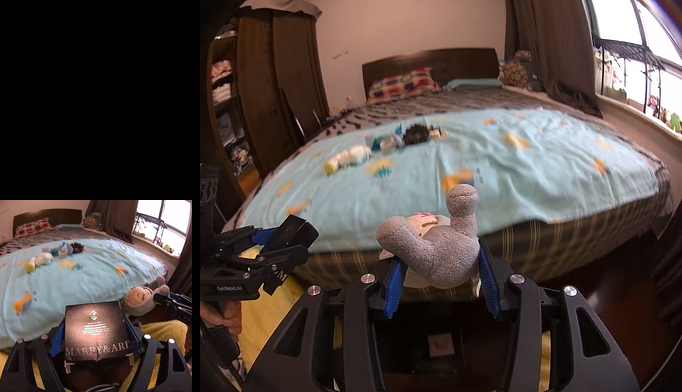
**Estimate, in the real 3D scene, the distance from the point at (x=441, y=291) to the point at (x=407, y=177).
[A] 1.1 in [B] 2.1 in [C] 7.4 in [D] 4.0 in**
C

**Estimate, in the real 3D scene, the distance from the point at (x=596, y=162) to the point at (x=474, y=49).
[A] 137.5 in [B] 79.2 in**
B

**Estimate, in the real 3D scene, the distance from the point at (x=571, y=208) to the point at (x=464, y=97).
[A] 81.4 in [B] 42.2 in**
B

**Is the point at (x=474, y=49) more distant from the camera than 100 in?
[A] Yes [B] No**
B

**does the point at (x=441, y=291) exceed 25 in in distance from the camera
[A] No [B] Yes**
A

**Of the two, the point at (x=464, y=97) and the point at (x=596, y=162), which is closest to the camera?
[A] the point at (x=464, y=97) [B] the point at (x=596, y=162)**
B

